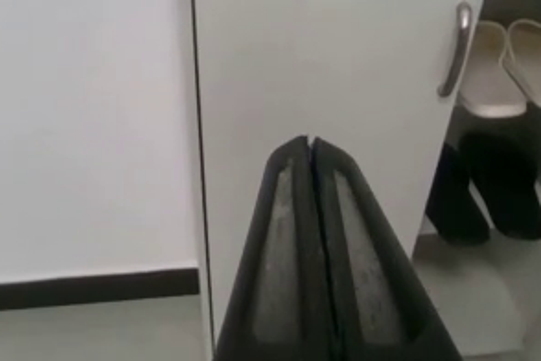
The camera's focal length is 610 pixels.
Q: Which one is deeper in the image, the handle at (466, 23) or the black slipper at (503, 168)?
A: the black slipper
Q: For my lab report, what is the width of the black slipper at (503, 168)? Use inches.
A: 4 inches
